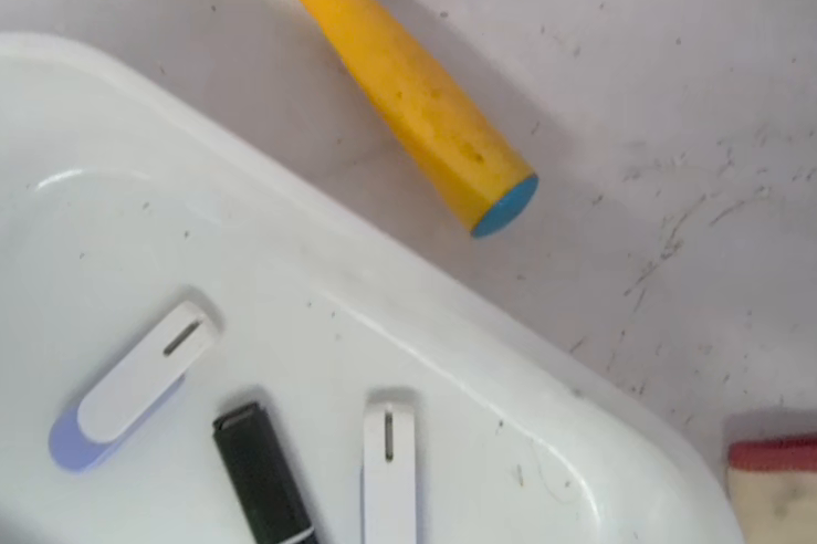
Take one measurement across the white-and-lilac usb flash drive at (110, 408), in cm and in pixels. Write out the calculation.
True size ≈ 6.4 cm
Endpoints: (56, 462), (209, 313)
Size in the image = √((209 - 56)² + (462 - 313)²) = 214 px
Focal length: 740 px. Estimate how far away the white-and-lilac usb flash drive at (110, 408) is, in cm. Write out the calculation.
Depth = focal length × true size / size in the image = 740 × 6.4 / 214 = 22.1 cm
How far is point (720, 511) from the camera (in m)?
0.179
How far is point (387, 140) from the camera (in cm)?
24.4
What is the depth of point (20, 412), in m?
0.234
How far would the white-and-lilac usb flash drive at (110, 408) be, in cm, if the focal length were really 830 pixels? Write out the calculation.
Depth = focal length × true size / size in the image = 830 × 6.4 / 214 = 24.8 cm
